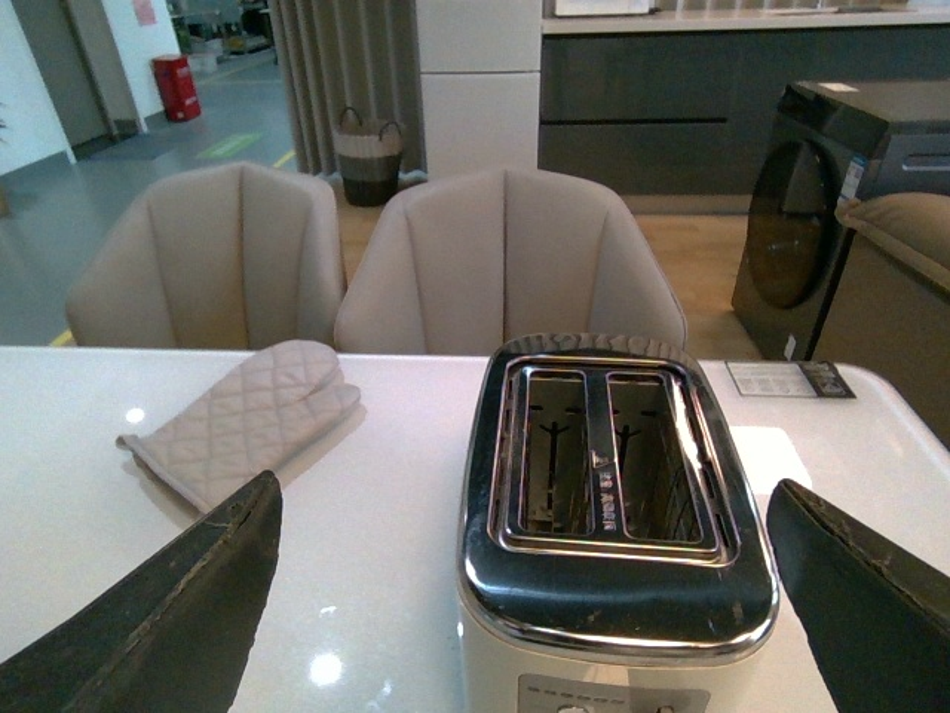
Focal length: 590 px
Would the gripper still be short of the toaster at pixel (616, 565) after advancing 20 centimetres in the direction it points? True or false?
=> false
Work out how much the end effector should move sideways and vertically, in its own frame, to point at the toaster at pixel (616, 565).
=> Go 5.7 centimetres to the right and 14.5 centimetres down.
